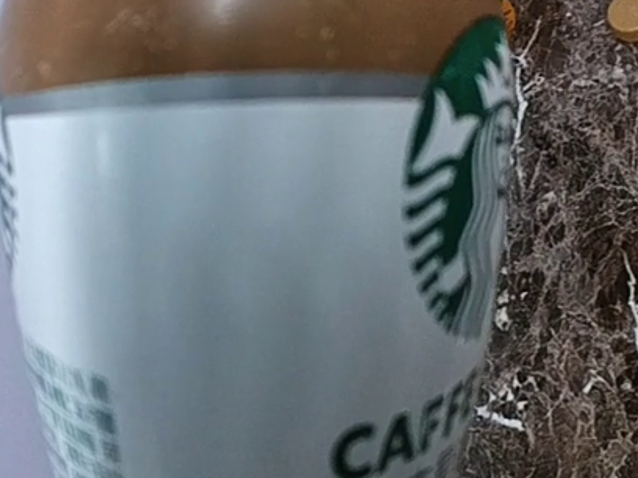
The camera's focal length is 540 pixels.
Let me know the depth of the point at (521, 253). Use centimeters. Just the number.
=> 37.2
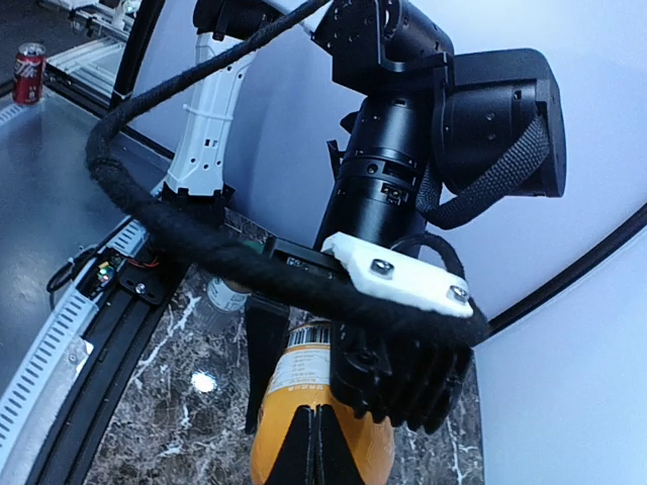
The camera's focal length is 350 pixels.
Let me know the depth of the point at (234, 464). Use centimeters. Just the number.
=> 36.9
